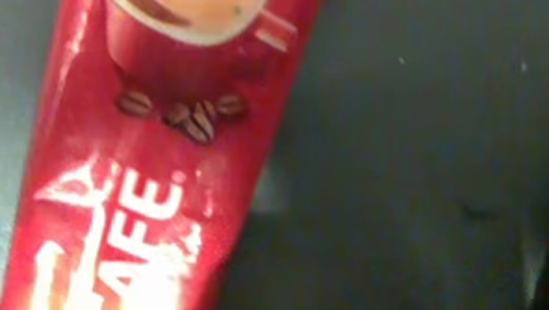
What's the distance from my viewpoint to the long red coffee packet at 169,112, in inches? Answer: The long red coffee packet at 169,112 sits about 2.9 in away.
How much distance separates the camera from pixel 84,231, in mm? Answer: Pixel 84,231 sits about 78 mm away.
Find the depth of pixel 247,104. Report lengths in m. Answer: Its depth is about 0.075 m.
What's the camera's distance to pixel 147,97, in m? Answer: 0.073 m from the camera.
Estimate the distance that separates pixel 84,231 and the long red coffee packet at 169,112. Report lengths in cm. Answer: Somewhere around 2.0 cm.
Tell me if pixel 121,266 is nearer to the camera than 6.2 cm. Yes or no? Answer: no
